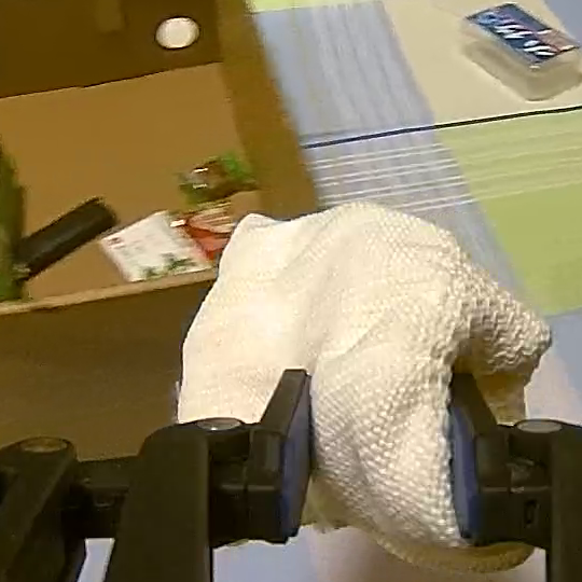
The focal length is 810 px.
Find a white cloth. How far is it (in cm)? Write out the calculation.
Location: (376, 301)
Endpoints: (324, 522), (445, 231)
Apparent span = √((445 − 324)² + (522 − 231)²) = 315 px
Actual span ≈ 6.3 cm
Depth = focal length × actual span / apparent span = 810 × 6.3 / 315 = 16.2 cm
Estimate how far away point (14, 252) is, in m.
0.423
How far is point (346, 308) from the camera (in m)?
0.152
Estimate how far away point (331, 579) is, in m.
0.312
